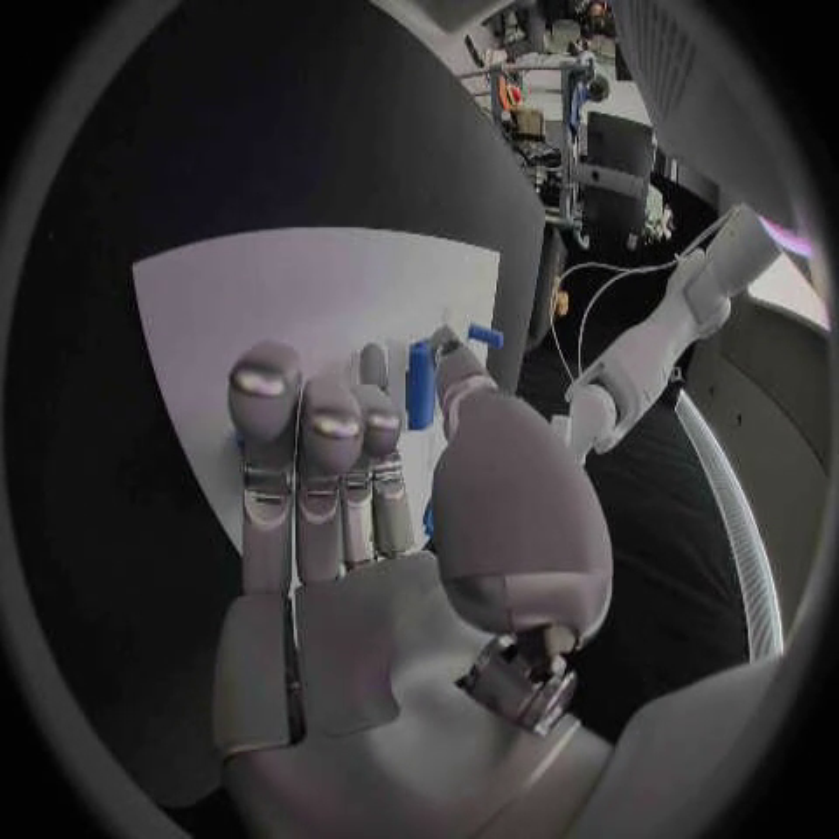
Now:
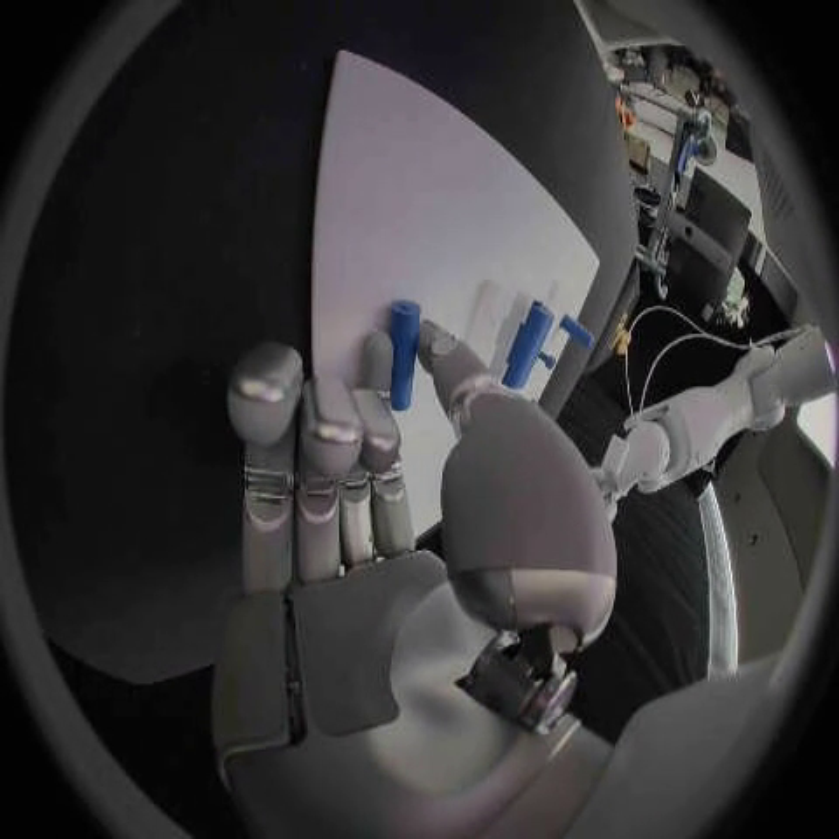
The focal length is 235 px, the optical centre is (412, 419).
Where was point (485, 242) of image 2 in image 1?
[341, 326]
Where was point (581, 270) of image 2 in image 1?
[480, 275]
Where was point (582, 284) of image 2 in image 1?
[486, 286]
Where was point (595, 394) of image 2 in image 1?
[549, 362]
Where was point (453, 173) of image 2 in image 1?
[281, 291]
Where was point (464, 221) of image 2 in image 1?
[309, 324]
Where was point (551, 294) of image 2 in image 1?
[445, 319]
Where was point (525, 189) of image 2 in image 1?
[373, 249]
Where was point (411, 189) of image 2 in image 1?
[244, 334]
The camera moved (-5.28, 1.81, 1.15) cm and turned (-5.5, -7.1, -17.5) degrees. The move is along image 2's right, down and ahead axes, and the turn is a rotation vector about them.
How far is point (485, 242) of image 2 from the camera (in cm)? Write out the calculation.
Same point in image 1: (341, 326)
Lens distortion: too large to triangulate
Depth ≈ 12.2 cm
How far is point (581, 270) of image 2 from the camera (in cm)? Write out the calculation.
Same point in image 1: (480, 275)
Lens distortion: too large to triangulate
Depth ≈ 22.4 cm
